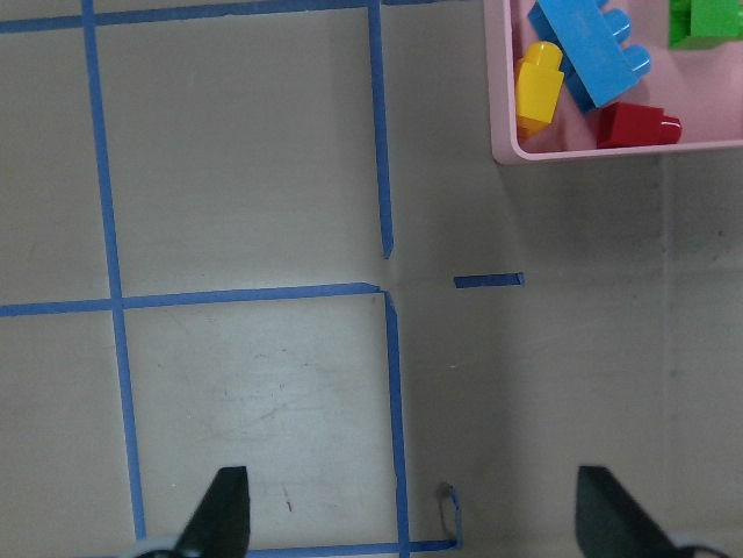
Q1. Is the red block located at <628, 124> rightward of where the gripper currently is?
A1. Yes

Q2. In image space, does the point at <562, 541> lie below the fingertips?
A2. Yes.

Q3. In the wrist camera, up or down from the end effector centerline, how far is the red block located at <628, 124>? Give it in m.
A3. To bring the jaws onto the red block located at <628, 124> vertically in the wrist view, the gripper should travel 0.149 meters up.

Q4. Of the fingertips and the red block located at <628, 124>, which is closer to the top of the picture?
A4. The red block located at <628, 124> is nearer the top of the picture than the fingertips.

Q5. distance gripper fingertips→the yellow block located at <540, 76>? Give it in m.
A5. The yellow block located at <540, 76> lies roughly 0.354 meters from the fingertips.

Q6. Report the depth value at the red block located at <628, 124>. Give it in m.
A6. Relative to the camera, the red block located at <628, 124> sits at a depth of 0.422 meters.

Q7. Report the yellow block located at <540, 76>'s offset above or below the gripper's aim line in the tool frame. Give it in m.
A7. In the gripper's own frame, the vertical correction needed to align with the yellow block located at <540, 76> is 0.186 meters up.

